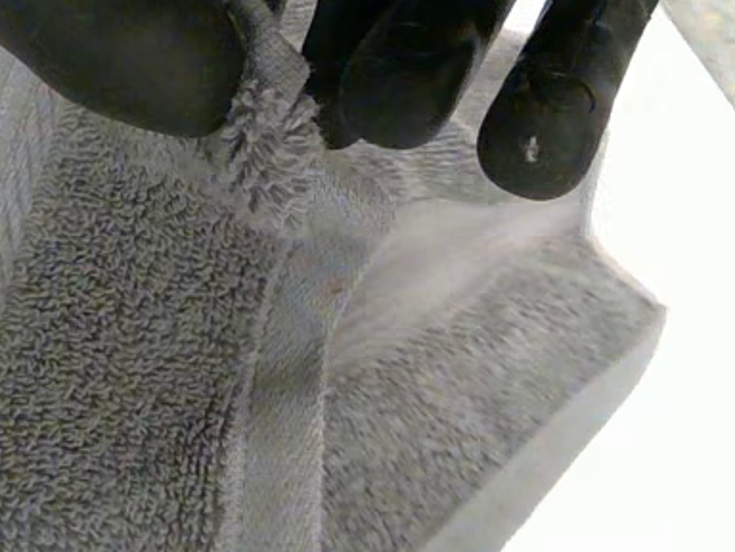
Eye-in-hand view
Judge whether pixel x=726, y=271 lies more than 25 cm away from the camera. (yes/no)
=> yes
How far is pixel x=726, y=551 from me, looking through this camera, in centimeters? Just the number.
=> 29.7
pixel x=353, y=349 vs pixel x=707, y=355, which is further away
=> pixel x=707, y=355
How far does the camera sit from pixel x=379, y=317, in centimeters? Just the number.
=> 22.1
